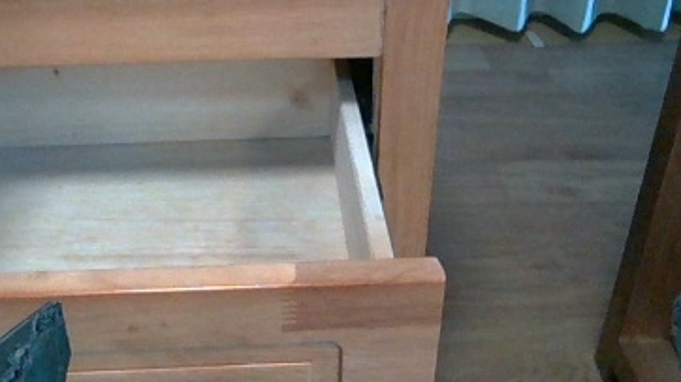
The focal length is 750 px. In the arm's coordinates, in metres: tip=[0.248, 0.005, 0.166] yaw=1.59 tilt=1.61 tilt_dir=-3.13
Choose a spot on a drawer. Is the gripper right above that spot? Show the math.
Drawer: at (76, 204)
Going straight down, the gripper lands: below the picture
Gap right in the picture ≈ -0.162 m
Gap up in the picture ≈ 0.343 m
Picture right, in the arm's axes = (cos(yaw), sin(yaw)) = (cos(1.59), sin(1.59)) = (-0.019, 1.000)
Picture up, in the arm's axes = (-sin(yaw), cos(yaw)) = (-1.000, -0.019)
Move = gap right × picture right + gap up × picture up = -0.162 × (-0.019, 1.000) + 0.343 × (-1.000, -0.019) = (-0.340, -0.169) m
New position = tip + move = (0.248, 0.005) + (-0.340, -0.169) = (-0.092, -0.164) m
Length of the move = √((-0.340)² + (-0.169)²) = 0.380 m
Lined up (within 0.02 m)? 0.380 ≥ 0.02, so no
